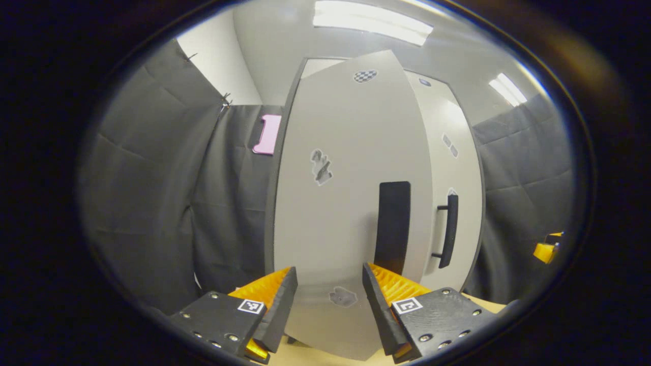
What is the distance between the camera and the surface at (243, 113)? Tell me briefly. Roughly 91.5 cm from the viewpoint.
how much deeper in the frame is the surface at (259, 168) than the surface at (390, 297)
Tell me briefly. By about 79.8 cm.
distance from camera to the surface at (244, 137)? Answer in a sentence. It's 89.0 cm away.
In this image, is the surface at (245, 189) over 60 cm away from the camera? yep
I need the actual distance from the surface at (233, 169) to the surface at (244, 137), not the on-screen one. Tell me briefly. Around 23.9 cm, point to point.
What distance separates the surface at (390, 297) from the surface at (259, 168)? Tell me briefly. About 92.6 cm apart.
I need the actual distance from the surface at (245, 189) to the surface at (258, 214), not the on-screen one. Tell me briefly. About 17.4 cm apart.
